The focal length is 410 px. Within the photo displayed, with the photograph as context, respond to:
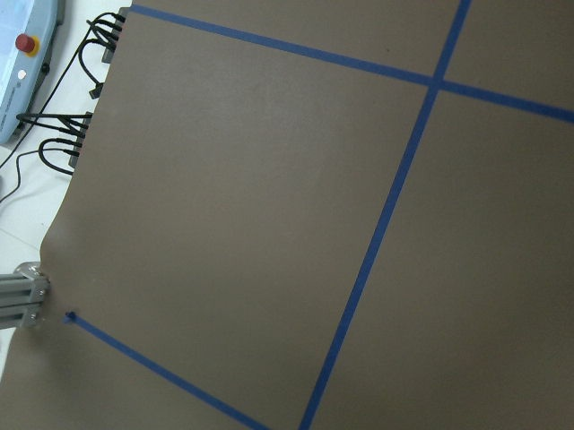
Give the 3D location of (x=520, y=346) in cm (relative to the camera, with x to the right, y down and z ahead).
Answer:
(20.7, 11.8, 36.9)

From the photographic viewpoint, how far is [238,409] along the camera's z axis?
45.0cm

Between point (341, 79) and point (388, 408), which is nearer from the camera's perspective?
point (388, 408)

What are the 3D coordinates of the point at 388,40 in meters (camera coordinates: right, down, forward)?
(0.104, -0.179, 0.428)

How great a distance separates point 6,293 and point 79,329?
0.307 feet

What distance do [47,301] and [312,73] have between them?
1.454 ft

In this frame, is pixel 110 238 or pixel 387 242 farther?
pixel 110 238

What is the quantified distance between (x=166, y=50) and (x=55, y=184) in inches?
13.25

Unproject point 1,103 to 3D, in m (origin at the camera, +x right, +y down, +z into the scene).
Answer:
(-0.490, -0.189, 0.705)

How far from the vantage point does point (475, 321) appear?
382mm

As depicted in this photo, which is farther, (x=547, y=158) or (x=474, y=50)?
(x=474, y=50)

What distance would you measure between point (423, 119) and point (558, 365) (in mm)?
253

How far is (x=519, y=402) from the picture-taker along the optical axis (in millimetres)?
366

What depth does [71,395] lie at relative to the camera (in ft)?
1.714

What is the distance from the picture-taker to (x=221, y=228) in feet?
1.554

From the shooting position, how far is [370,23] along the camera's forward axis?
0.435 m

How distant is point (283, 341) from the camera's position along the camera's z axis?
17.31 inches

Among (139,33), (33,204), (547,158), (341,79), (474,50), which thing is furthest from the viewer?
(33,204)

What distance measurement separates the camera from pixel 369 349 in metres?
0.411

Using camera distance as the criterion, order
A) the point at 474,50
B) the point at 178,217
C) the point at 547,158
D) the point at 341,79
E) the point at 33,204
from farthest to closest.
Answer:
the point at 33,204 > the point at 178,217 > the point at 341,79 > the point at 474,50 > the point at 547,158

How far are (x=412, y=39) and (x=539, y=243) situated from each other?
231 millimetres

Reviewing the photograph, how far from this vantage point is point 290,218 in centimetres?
44.8

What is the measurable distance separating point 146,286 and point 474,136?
397mm
